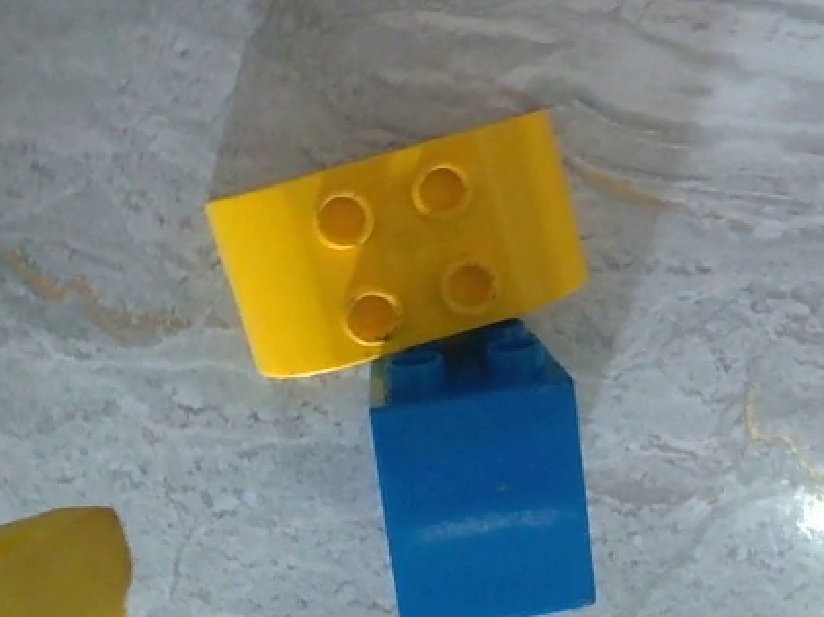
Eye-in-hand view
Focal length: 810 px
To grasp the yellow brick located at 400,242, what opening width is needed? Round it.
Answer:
Roughly 0.03 m
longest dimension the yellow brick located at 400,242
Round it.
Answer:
Roughly 0.06 m
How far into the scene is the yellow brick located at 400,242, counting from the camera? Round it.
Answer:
Roughly 0.13 m
